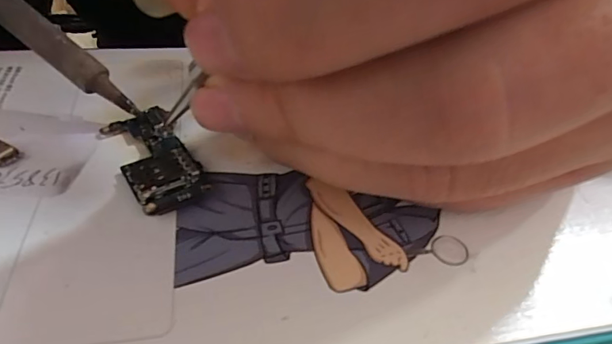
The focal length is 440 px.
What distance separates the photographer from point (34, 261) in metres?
0.09

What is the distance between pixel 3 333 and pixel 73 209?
1.17 inches

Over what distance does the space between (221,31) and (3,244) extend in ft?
0.21

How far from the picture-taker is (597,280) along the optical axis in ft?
0.41

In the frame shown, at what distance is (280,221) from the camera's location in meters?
0.10

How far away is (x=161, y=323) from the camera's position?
0.260 ft

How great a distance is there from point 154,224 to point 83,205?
0.058 ft

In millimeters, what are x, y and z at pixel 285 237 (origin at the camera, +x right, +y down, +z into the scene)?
(-4, 14, 94)

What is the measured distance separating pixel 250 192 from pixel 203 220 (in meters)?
0.01

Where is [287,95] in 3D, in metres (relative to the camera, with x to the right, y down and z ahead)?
(-0.003, -0.012, 0.071)

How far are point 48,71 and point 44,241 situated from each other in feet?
0.23

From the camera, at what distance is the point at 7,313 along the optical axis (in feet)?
0.26

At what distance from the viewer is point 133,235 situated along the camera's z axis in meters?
0.09

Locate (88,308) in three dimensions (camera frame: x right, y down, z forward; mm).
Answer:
(-39, 25, 80)

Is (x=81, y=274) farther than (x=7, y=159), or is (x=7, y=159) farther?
(x=7, y=159)

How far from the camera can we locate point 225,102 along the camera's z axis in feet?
0.28

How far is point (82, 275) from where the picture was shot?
85 mm

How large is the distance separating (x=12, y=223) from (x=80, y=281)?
0.077 ft

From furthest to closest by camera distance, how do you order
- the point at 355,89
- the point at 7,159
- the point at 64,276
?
1. the point at 7,159
2. the point at 64,276
3. the point at 355,89

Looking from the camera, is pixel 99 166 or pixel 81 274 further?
pixel 99 166

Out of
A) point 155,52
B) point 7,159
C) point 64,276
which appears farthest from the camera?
point 155,52

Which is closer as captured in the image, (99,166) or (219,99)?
(219,99)

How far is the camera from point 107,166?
0.11m
